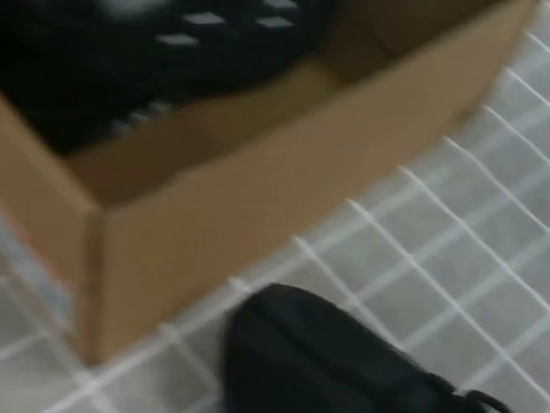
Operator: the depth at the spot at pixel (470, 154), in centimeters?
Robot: That's 55.8 centimeters.
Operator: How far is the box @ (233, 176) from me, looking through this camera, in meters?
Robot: Close to 0.368 meters.
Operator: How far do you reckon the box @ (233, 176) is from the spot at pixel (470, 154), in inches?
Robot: They're about 9.6 inches apart.
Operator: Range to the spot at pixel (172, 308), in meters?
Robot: Depth: 0.430 meters.
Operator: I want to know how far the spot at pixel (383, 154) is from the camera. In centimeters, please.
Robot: That's 49.1 centimeters.
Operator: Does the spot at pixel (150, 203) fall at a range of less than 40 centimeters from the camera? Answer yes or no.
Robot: Yes.
